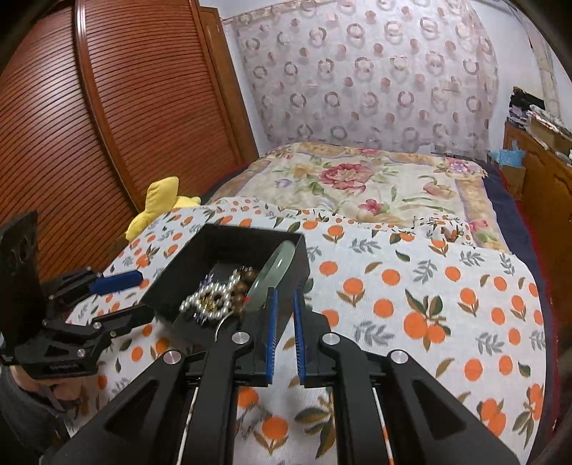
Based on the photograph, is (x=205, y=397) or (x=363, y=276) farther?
(x=363, y=276)

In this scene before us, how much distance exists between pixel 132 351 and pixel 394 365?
0.915 ft

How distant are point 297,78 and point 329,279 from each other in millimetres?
2025

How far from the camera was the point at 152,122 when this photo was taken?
2.395ft

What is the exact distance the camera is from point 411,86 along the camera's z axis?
121.7 cm

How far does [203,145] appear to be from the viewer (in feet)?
3.375

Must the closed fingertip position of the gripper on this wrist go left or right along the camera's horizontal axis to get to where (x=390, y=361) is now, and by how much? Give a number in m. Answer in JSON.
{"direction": "right", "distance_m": 0.036}

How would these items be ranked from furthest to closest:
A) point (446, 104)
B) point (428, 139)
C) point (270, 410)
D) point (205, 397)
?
point (428, 139) > point (446, 104) > point (270, 410) > point (205, 397)

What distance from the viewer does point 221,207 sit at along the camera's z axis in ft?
2.042

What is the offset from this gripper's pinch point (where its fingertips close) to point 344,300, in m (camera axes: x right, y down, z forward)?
(0.057, 0.021, 0.075)

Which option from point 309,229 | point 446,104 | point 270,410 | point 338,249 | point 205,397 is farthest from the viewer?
point 446,104

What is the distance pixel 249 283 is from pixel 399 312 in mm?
151

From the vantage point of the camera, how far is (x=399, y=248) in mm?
235

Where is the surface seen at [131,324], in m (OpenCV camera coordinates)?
(-0.116, 0.063, 0.128)

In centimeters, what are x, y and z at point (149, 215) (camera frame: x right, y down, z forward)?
(-39.6, -7.6, 55.5)

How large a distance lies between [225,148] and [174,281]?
1145 mm

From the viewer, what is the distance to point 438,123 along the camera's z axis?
4.266 ft

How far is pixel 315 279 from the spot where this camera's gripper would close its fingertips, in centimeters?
10.8

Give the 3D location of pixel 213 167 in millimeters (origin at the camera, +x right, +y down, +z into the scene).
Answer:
(-390, -408, 1125)

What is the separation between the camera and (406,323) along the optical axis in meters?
0.168

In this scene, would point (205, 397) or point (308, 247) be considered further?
point (308, 247)

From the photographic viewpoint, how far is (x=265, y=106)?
74.71 inches

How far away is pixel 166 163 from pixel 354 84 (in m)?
1.582

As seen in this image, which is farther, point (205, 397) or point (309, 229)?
point (309, 229)

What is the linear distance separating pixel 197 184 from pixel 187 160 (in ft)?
0.459

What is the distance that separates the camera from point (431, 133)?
1.395m

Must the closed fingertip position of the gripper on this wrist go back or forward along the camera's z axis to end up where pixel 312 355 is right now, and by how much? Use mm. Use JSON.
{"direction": "back", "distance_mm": 57}
